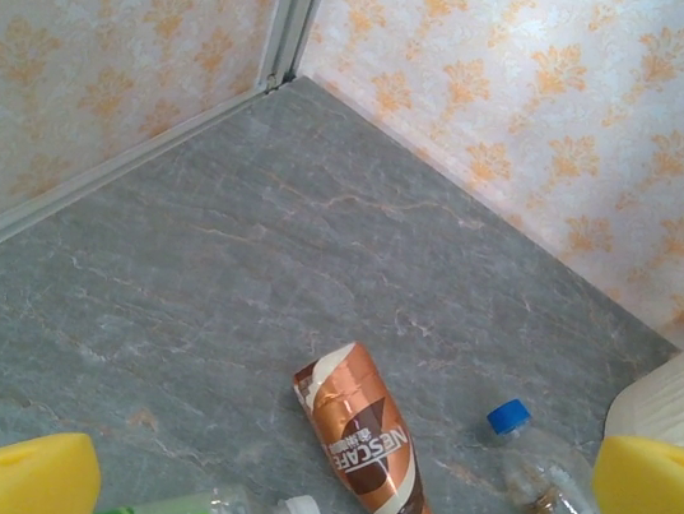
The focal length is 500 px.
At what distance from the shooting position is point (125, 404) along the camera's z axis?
32.9 centimetres

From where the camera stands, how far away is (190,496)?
264 mm

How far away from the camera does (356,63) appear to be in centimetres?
61.6

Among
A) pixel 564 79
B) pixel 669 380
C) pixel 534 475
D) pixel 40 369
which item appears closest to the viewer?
pixel 40 369

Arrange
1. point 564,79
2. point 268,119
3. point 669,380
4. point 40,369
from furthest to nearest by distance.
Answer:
point 268,119 → point 564,79 → point 669,380 → point 40,369

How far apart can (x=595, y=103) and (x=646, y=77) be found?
0.157ft

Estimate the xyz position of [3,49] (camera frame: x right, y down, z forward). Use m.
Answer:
(-0.231, -0.141, 0.342)

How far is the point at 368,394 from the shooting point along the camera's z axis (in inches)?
12.88

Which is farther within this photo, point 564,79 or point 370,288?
point 564,79

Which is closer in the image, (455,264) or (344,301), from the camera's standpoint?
(344,301)

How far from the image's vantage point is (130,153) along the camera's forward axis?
513 millimetres

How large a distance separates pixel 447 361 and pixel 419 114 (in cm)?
31.0

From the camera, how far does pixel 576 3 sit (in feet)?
1.534

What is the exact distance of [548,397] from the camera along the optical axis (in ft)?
1.506

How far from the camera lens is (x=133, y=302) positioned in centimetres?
37.4

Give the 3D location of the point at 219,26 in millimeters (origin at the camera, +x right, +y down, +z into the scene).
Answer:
(-127, -239, 525)

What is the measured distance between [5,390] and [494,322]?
407 millimetres

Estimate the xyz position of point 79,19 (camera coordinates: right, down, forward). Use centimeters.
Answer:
(-19.7, -17.8, 37.8)

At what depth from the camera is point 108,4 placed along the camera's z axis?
0.392 meters

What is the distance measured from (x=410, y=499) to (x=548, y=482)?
4.77 inches

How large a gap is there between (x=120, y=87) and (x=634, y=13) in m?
0.466

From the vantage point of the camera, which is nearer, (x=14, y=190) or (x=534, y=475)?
(x=534, y=475)

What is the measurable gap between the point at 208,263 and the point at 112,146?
18.4cm
